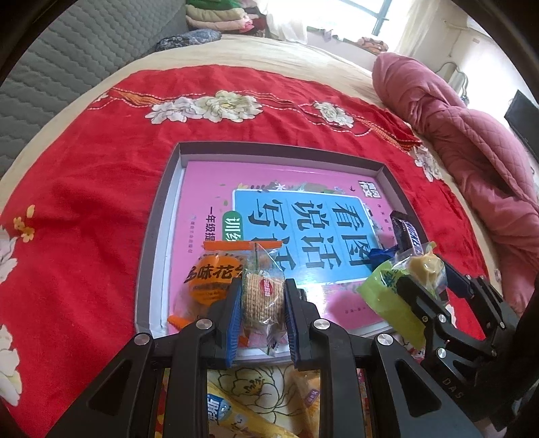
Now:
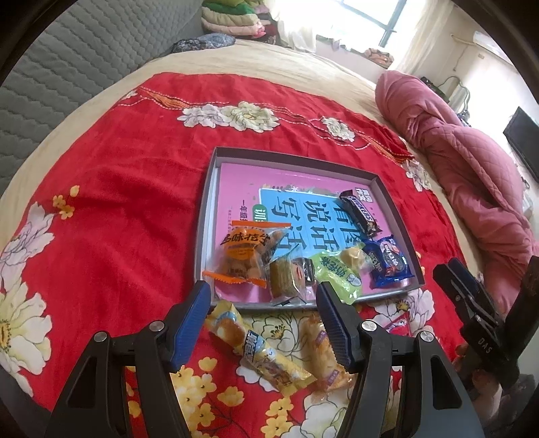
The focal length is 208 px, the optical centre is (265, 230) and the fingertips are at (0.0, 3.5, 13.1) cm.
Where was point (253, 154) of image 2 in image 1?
[227, 148]
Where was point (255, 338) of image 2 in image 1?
[217, 404]
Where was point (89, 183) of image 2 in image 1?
[43, 200]
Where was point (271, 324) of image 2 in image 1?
[244, 378]
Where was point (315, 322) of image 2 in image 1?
[305, 376]
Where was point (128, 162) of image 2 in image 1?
[82, 171]
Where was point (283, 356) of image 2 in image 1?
[261, 418]
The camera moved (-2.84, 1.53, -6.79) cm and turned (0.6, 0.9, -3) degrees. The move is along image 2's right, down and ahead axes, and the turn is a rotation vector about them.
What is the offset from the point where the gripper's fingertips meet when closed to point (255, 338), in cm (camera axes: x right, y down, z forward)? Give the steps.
Same point in image 1: (217, 404)
Lens distortion: too large to triangulate
Estimated depth: about 15.7 cm
Right of the camera: about -0.8 cm
Down from the camera: about 9.0 cm
Offset = (right, down, depth) - fingertips = (-0.8, 9.0, 15.7) - (0.0, 3.5, 13.1) = (-0.8, 5.5, 2.6) cm
Between the fingers? no
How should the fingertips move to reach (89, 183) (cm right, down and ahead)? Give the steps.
Same point in image 1: (43, 200)
Lens distortion: too large to triangulate
Estimated depth: about 20.1 cm
Right of the camera: about -23.8 cm
Down from the camera: about -6.5 cm
Offset = (right, down, depth) - fingertips = (-23.8, -6.5, 20.1) - (0.0, 3.5, 13.1) = (-23.8, -10.0, 7.0) cm
Between the fingers? no
